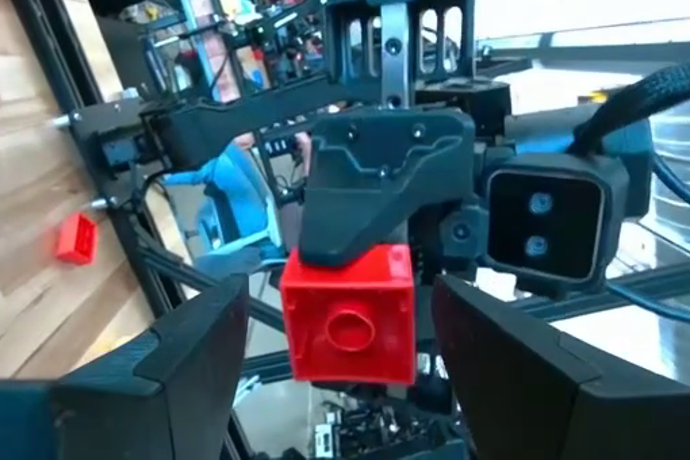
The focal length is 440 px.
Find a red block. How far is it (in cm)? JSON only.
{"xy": [349, 303], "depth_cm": 12.9}
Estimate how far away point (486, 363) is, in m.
0.081
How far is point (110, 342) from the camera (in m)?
0.504
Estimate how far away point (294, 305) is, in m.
0.130
